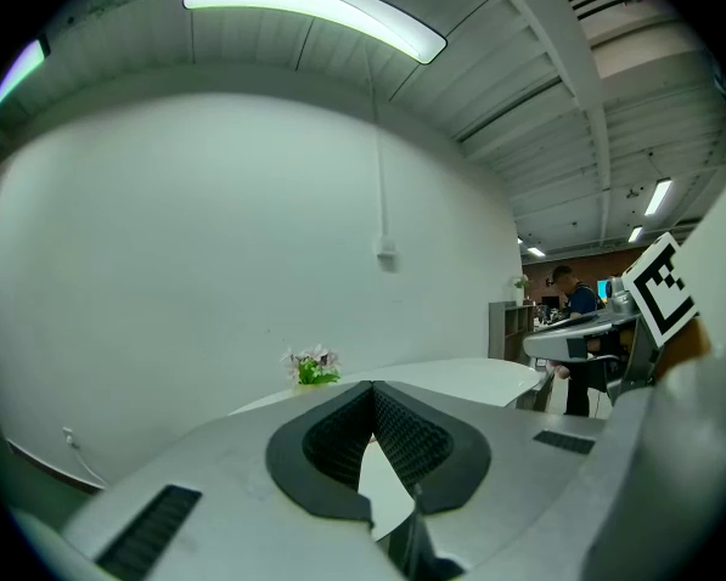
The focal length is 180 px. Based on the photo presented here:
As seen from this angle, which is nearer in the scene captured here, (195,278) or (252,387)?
(195,278)

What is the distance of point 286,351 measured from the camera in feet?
2.131

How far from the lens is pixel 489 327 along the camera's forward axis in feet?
4.214

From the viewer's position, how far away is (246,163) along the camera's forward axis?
23.79 inches

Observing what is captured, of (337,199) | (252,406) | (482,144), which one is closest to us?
(252,406)

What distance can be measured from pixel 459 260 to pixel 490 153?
147.3 centimetres

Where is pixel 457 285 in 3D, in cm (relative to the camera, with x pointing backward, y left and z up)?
(-111.8, -61.9, 3.7)

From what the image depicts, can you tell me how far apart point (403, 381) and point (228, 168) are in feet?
3.658

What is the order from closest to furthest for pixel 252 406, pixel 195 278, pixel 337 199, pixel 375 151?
pixel 252 406 → pixel 195 278 → pixel 337 199 → pixel 375 151

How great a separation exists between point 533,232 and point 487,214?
120.70 inches

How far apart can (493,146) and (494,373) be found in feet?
5.756

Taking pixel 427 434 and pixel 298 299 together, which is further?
pixel 298 299

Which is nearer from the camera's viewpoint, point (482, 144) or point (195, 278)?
point (195, 278)

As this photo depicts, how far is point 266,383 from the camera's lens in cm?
60.5

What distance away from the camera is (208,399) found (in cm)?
49.9

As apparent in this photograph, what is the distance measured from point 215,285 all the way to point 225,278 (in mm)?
42

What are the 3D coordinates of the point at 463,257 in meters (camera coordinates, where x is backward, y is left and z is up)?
(-1.173, -0.702, 0.235)

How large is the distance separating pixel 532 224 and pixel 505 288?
2.620 meters

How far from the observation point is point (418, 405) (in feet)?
0.248

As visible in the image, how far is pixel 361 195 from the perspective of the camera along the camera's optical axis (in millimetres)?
838

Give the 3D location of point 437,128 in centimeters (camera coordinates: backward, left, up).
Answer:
(-121.4, -63.2, 140.4)

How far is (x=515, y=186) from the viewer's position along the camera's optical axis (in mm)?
1836

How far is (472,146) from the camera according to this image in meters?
1.254
